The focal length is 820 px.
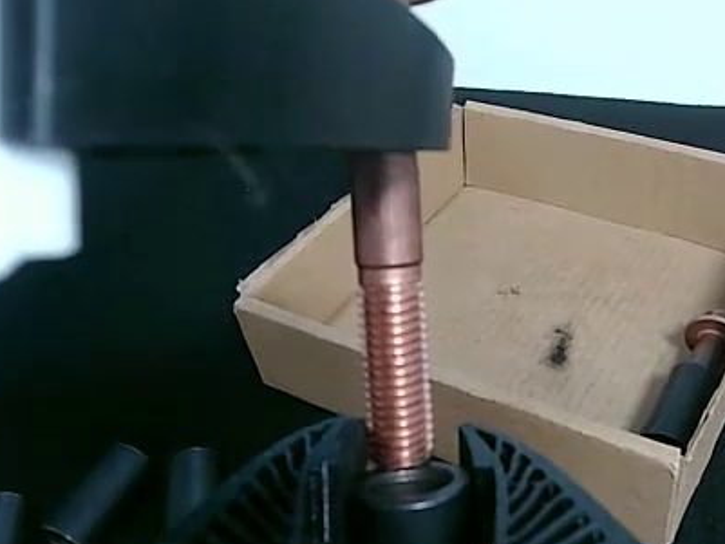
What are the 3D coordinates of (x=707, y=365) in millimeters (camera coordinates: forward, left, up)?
(260, -112, -31)

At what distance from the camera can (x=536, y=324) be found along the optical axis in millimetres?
304

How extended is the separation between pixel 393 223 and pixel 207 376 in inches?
8.78

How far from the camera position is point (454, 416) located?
0.26 m

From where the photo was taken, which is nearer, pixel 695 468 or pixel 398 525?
pixel 398 525

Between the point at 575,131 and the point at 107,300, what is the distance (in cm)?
21.4

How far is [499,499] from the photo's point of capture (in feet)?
0.35

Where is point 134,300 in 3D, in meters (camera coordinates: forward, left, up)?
(0.368, 0.099, -0.013)

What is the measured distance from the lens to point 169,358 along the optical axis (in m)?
0.33

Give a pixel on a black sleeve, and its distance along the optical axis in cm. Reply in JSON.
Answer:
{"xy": [407, 535], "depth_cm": 11.1}

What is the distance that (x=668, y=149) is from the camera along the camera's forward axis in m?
0.31

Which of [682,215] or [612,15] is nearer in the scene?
[682,215]

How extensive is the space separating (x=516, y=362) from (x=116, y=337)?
16.7cm

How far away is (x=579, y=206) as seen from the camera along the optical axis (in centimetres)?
35.3

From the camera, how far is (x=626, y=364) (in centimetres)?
28.0

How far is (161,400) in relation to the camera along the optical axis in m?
0.32

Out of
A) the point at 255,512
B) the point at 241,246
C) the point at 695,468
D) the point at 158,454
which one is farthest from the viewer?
the point at 241,246

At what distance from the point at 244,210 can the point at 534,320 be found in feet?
0.56
